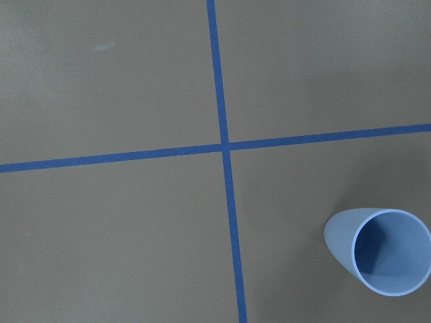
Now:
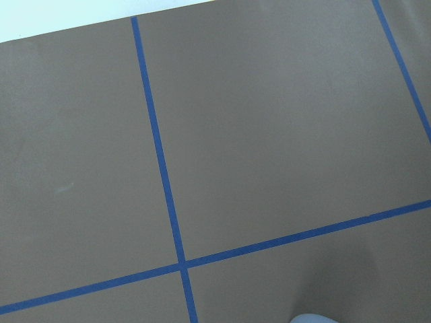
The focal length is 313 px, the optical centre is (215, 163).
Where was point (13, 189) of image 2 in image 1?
[47, 41]
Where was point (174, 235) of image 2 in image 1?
[219, 114]
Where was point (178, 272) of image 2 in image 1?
[220, 152]
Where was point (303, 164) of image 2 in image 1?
[369, 57]
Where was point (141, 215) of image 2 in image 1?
[185, 88]
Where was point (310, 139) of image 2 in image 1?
[381, 31]
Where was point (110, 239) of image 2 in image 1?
[151, 109]
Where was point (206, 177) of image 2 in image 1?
[261, 57]
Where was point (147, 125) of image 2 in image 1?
out of view
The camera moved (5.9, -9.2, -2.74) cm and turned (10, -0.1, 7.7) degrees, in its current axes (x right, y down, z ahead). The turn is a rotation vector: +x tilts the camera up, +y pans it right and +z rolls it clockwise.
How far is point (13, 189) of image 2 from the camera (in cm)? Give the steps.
Same point in image 1: (47, 41)
Lens distortion: small
Corrected for the turn = (47, 41) rotated by (-10, 0.1, -7.7) degrees = (44, 122)
Disparity in y = 122 - 189 = -67 px
Pixels from centre = 122 - 163 = -41 px
Depth = (focal length * move down - pixels from centre * move ahead) / disparity = (313 * (-9.2) - (-41) * (-2.74)) / (-67) = (-2879.6 - 112.34) / (-67) = -2991.94 / (-67) = 44.7 cm
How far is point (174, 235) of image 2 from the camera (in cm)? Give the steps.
Same point in image 1: (219, 114)
Lens distortion: small
Corrected for the turn = (219, 114) rotated by (-10, 0.1, -7.7) degrees = (217, 169)
Disparity in y = 169 - 235 = -66 px
Pixels from centre = 169 - 163 = 6 px
Depth = (focal length * move down - pixels from centre * move ahead) / disparity = (313 * (-9.2) - 6 * (-2.74)) / (-66) = (-2879.6 - (-16.44)) / (-66) = -2863.16 / (-66) = 43.4 cm
